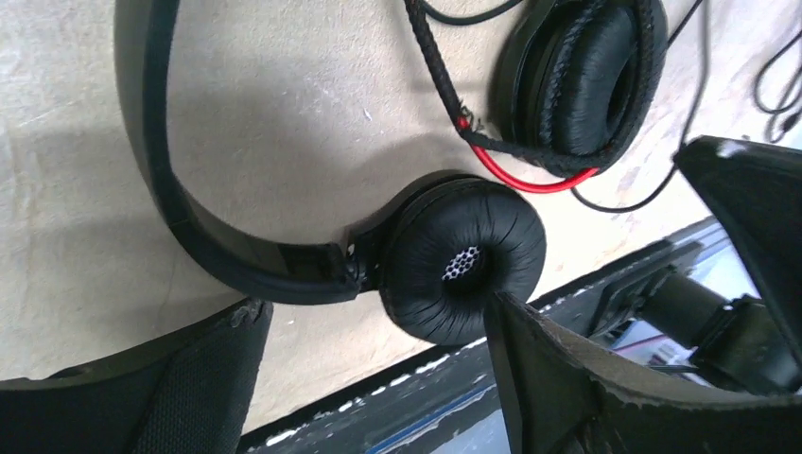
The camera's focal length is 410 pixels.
Q1. How far to the side of the end effector does the black headphones at 449,246 lie? Round it.
A1. right 2 cm

